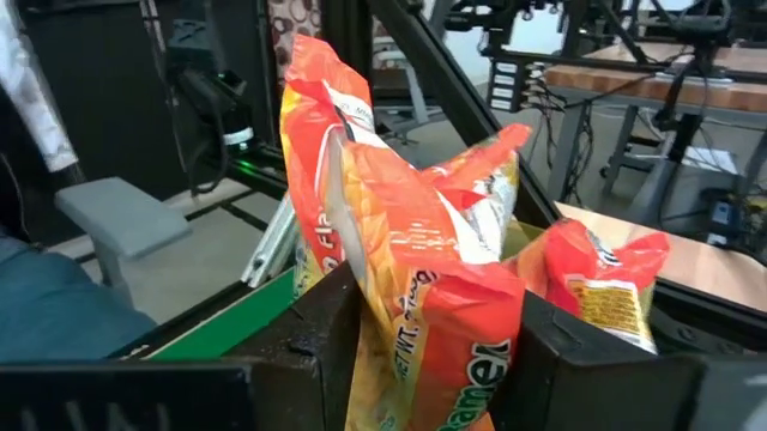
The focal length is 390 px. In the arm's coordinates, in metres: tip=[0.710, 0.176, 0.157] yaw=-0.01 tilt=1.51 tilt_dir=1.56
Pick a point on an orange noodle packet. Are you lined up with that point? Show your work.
Orange noodle packet: at (408, 240)
Going straight down, the gripper lands at: (419, 281)
Offset right in the image ≈ -0.007 m
Offset up in the image ≈ -0.022 m, after correcting for the viewing angle (in raw pixels, the point is above the landing spot)
Image right, in the arm's axes = (cos(yaw), sin(yaw)) = (cos(-0.01), sin(-0.01)) = (1.000, -0.010)
Image up, in the arm's axes = (-sin(yaw), cos(yaw)) = (0.010, 1.000)
Move = offset right × image right + offset up × image up = -0.007 × (1.000, -0.010) + (-0.022) × (0.010, 1.000) = (-0.007, -0.022) m
Goal = tip + move = (0.710, 0.176) + (-0.007, -0.022) = (0.703, 0.154) m
Distance to move = √((-0.007)² + (-0.022)²) = 0.023 m
Lined up (within 0.02 m)? 0.023 ≥ 0.02, so no
